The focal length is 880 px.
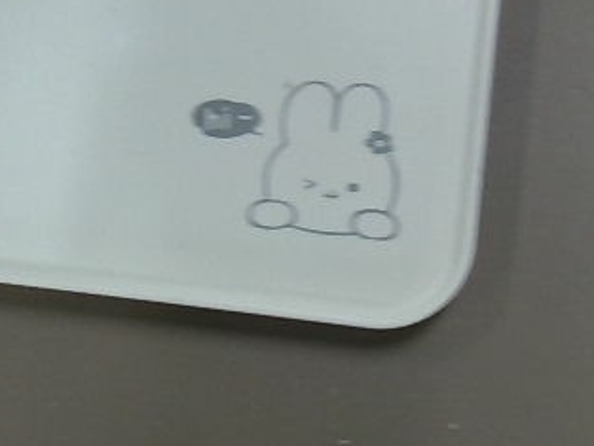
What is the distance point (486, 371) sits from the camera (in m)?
0.327

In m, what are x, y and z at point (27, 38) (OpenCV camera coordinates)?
(-0.115, -0.078, 0.389)

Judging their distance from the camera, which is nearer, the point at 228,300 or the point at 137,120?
the point at 228,300

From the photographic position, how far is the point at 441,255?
337mm

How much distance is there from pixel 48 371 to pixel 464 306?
16.8cm

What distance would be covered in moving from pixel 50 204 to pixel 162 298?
0.067 metres

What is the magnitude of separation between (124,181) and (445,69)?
0.137 m

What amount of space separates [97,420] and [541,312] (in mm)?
179

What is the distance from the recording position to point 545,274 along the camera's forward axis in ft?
1.090

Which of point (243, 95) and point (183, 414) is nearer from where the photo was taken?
point (183, 414)

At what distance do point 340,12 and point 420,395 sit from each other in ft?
0.521

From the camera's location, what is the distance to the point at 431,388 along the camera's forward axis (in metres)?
0.328

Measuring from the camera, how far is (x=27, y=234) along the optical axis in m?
0.367

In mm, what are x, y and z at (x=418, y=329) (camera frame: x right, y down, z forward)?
(47, 41, 334)

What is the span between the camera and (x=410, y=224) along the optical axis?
34.2cm

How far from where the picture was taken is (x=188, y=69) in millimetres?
373

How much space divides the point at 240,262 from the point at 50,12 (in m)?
0.140

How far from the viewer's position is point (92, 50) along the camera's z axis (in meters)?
0.382

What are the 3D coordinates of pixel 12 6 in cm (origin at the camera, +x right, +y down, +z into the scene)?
(-12.3, -9.3, 39.4)

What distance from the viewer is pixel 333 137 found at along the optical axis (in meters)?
0.356
